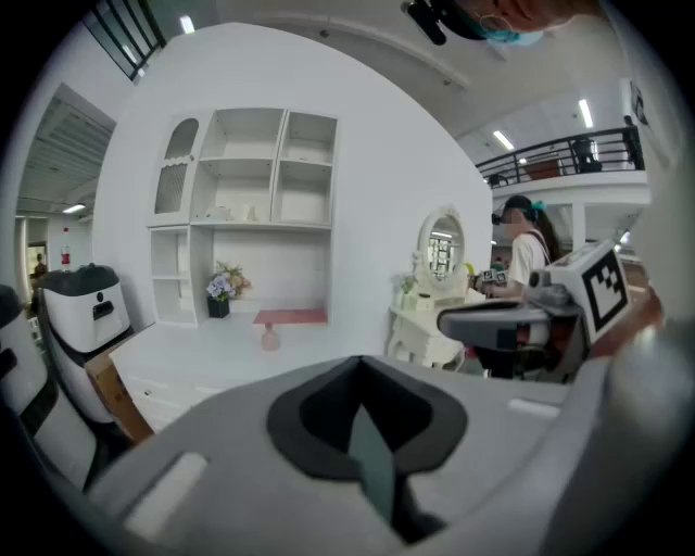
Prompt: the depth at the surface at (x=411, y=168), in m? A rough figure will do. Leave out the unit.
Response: 1.08

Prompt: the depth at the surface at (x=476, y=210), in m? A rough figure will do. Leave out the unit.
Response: 1.39

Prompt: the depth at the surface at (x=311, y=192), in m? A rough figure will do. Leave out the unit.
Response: 0.91

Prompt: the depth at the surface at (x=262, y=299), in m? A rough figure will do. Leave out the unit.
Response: 0.92

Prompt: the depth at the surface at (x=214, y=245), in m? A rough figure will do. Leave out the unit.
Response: 0.79

